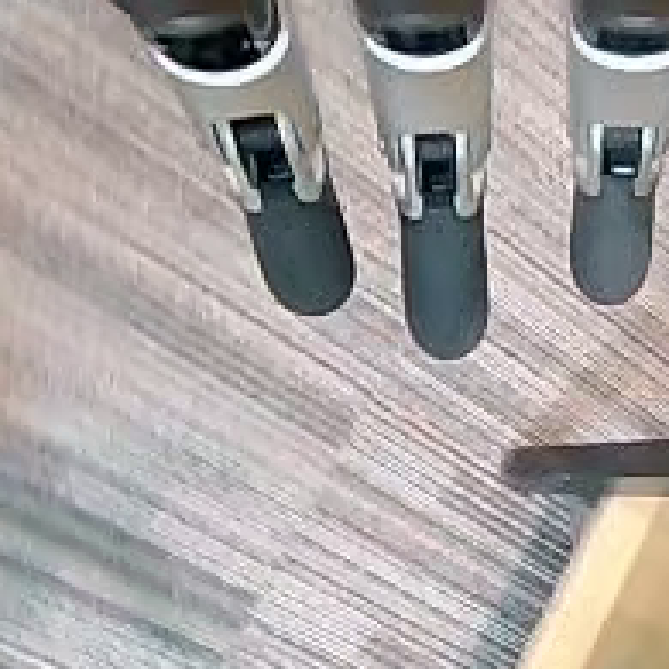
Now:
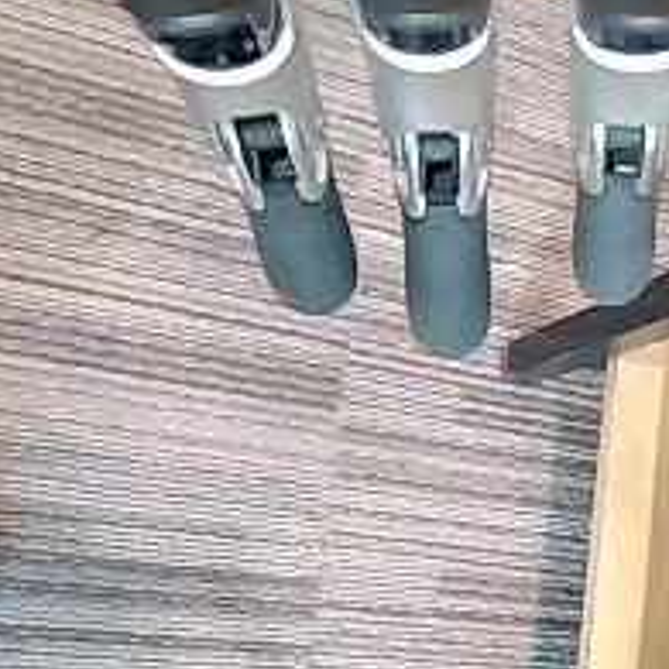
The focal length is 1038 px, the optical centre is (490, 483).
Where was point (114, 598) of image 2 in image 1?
[62, 542]
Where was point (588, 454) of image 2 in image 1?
[549, 576]
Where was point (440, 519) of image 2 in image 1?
[392, 584]
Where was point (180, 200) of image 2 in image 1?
hidden
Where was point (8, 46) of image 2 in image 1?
hidden
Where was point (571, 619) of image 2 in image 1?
out of view
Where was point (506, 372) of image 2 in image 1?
[503, 473]
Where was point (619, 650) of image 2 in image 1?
out of view
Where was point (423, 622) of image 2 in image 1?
out of view
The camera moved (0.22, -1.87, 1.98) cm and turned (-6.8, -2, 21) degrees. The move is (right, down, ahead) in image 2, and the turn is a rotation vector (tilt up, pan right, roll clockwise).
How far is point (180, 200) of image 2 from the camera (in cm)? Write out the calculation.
Match in image 1: hidden, so can't triangulate
Depth by eye ≈ 57.2 cm
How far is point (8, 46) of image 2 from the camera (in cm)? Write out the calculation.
Match in image 1: hidden, so can't triangulate
Depth by eye ≈ 53.8 cm
